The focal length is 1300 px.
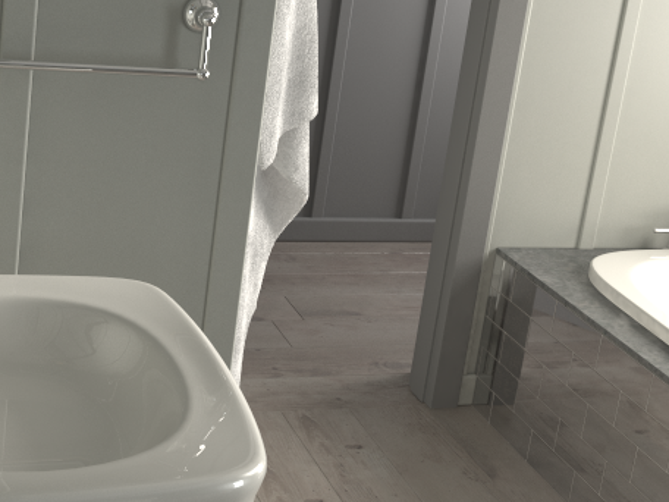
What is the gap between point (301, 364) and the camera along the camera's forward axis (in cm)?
375

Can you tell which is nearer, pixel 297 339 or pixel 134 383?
pixel 134 383

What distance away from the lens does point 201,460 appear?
1329 millimetres

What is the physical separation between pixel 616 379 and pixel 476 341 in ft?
2.10

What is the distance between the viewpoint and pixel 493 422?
11.6 feet

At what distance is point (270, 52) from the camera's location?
1.99 meters

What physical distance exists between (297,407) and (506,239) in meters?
0.72

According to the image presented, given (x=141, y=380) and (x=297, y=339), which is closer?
(x=141, y=380)

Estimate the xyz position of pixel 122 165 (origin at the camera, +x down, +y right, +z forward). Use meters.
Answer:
(-0.13, -0.33, 1.98)

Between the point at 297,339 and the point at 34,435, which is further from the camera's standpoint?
the point at 297,339

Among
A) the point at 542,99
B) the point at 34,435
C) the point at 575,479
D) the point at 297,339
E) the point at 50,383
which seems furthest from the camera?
the point at 297,339

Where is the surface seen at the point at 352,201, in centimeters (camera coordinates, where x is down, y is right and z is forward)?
(-18, 7, 482)

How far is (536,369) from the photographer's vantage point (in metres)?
3.34

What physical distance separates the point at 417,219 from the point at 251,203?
2.89m

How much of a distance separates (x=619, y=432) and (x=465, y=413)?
663 millimetres

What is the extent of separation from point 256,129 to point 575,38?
5.21 ft

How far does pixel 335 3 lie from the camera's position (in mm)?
4507

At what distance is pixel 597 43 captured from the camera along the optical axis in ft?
11.2

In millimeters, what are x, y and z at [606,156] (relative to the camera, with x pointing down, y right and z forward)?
(-258, 736, 3534)

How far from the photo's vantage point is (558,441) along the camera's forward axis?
10.7 feet

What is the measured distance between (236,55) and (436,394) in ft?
5.95

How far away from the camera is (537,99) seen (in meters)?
3.40

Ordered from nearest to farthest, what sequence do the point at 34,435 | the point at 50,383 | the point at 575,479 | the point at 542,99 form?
the point at 34,435
the point at 50,383
the point at 575,479
the point at 542,99
